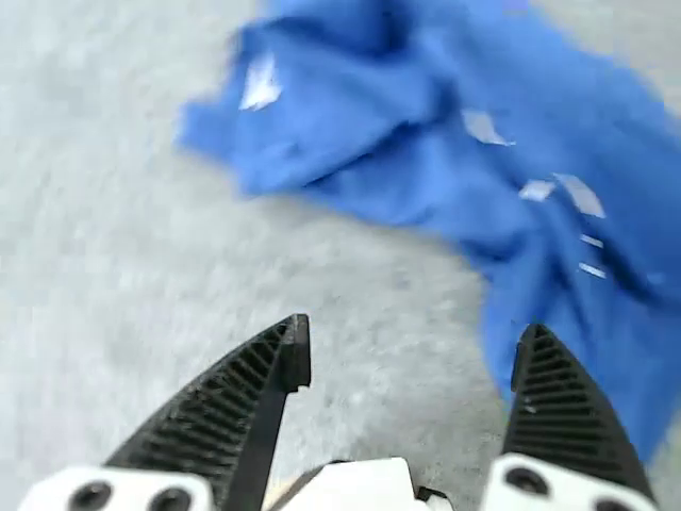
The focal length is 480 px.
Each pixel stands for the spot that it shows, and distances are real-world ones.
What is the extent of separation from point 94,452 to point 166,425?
222mm

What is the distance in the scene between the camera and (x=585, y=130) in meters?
0.242

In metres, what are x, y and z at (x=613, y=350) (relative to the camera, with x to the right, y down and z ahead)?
(0.139, 0.049, 0.238)

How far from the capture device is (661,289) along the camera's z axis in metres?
0.236

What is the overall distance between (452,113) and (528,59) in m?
0.046

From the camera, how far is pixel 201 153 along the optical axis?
0.265 metres

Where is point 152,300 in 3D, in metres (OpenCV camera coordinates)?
(-0.096, 0.028, 0.267)

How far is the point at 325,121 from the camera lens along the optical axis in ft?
0.844

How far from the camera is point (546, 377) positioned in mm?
100

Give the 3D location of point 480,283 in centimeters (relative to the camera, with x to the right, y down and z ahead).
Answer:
(7.8, 1.7, 24.6)

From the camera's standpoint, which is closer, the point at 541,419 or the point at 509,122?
the point at 541,419

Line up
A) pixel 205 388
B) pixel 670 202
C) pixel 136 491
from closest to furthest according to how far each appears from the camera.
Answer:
pixel 136 491 → pixel 205 388 → pixel 670 202

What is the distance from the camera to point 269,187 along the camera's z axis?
0.258 metres

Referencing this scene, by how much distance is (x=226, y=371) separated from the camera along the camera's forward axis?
10.5 cm

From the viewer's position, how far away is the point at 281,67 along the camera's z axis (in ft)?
0.854

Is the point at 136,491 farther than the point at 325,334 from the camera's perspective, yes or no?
No

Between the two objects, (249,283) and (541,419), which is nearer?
(541,419)

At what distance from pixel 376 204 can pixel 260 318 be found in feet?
0.284

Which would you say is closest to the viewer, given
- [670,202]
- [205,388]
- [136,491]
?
[136,491]

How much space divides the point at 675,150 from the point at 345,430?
215mm

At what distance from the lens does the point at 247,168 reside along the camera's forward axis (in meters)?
0.260

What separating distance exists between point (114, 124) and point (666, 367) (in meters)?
0.314
